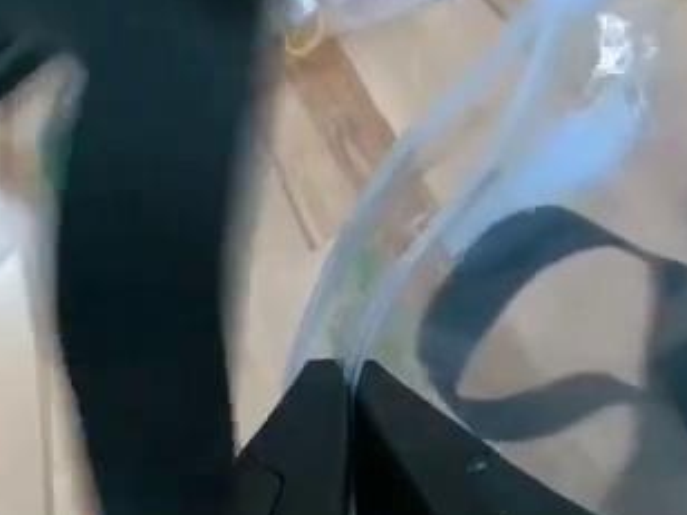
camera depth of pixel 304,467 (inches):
2.8
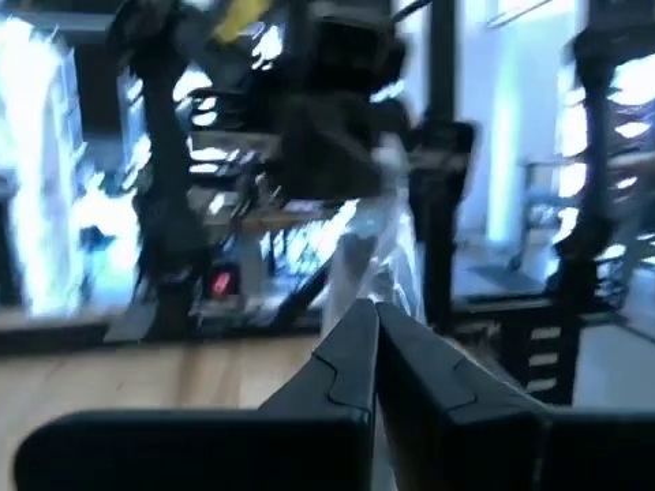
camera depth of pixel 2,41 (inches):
95.1
